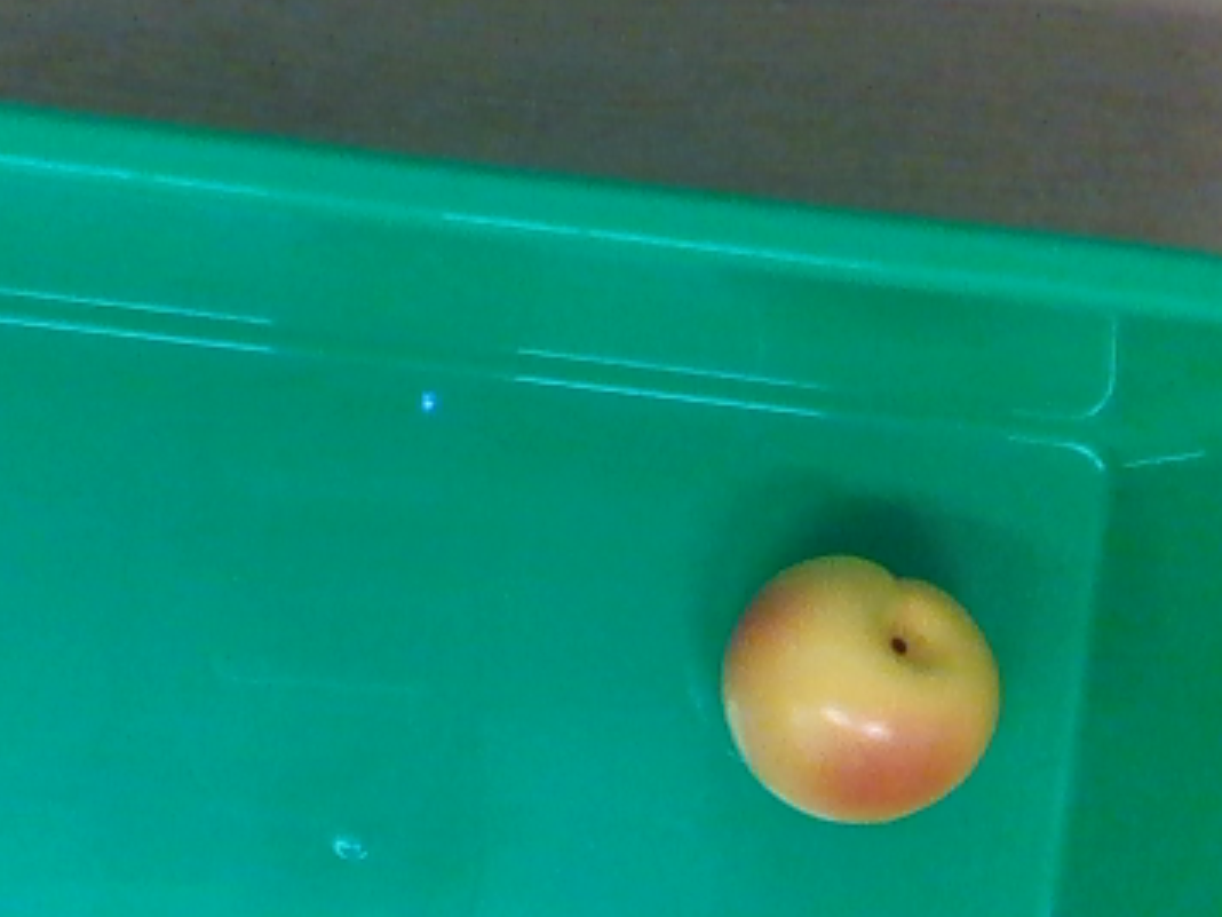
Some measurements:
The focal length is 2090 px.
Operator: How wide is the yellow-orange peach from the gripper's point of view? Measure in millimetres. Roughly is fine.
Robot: 60 mm
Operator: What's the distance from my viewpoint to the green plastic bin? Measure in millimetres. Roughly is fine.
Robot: 366 mm
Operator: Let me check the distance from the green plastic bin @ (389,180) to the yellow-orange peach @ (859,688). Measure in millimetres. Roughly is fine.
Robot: 161 mm
